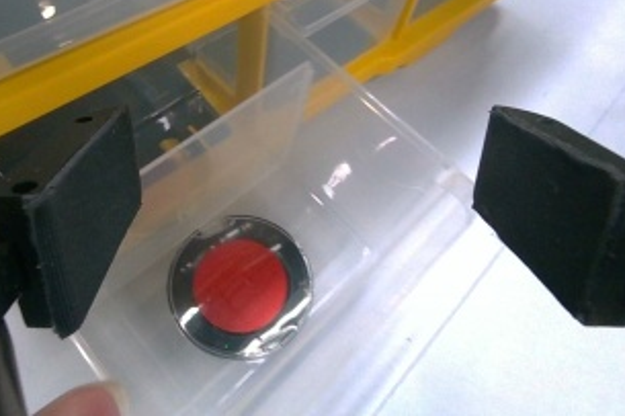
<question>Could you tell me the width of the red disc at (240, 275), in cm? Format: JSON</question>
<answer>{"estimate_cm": 4.2}</answer>
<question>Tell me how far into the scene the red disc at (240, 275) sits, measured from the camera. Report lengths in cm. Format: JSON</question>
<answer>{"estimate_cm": 19.8}</answer>
